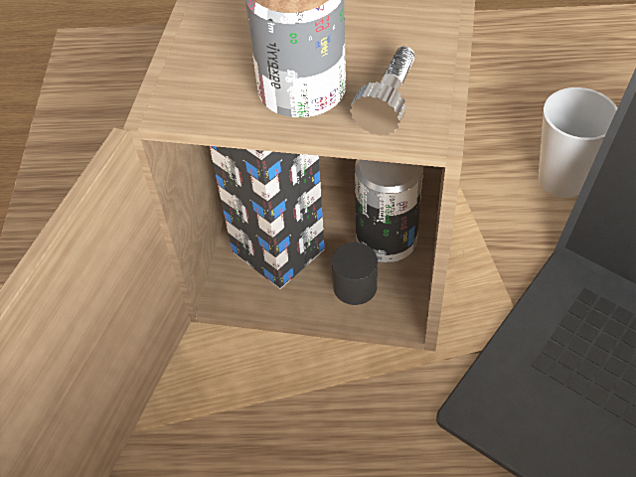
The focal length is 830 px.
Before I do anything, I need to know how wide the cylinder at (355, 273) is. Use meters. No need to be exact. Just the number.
0.04
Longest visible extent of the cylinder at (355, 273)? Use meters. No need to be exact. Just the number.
0.06
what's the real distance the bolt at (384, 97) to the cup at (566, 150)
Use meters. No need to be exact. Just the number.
0.35
